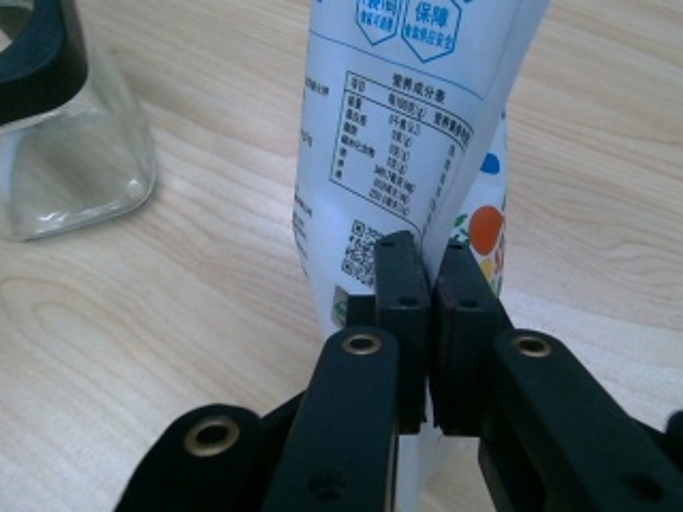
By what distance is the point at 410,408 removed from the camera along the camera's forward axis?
0.261ft

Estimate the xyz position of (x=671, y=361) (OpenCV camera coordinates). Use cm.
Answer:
(13.2, 4.2, 17.4)

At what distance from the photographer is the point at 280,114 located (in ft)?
0.80

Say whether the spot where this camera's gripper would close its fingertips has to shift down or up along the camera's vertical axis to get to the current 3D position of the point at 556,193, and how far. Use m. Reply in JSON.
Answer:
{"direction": "up", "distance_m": 0.036}

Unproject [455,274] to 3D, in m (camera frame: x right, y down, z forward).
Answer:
(0.023, 0.004, 0.090)

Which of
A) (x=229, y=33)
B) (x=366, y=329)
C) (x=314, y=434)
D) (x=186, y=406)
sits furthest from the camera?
(x=229, y=33)

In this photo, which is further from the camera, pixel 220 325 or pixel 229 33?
pixel 229 33

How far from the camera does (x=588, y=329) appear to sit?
0.18 metres

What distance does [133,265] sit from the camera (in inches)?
8.22

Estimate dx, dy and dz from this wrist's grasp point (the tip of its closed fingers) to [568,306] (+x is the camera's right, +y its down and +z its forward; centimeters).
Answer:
(7.7, 1.5, 7.6)

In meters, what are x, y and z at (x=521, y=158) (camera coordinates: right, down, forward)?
(0.089, -0.048, 0.222)

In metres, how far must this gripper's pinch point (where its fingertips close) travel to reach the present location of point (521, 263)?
0.11

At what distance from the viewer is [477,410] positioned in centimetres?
7.8

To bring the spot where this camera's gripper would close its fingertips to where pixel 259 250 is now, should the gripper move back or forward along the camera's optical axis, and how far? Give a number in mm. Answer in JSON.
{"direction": "forward", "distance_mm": 97}

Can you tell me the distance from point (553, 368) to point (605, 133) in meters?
0.21

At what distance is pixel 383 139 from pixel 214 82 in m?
0.17

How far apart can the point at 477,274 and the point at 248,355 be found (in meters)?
0.12

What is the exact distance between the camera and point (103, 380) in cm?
18.7

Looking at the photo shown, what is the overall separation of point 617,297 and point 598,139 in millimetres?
86

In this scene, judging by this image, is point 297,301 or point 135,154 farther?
point 135,154

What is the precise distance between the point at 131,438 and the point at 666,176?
261mm

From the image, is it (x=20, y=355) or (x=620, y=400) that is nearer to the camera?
(x=620, y=400)

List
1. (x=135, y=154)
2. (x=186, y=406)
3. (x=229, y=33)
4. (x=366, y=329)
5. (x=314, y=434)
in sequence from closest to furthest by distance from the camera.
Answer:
1. (x=314, y=434)
2. (x=366, y=329)
3. (x=186, y=406)
4. (x=135, y=154)
5. (x=229, y=33)

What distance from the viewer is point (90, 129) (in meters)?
0.24

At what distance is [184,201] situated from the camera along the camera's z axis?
0.729 feet

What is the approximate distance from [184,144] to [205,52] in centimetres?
6.5

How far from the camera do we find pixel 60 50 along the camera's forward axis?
15.3 centimetres
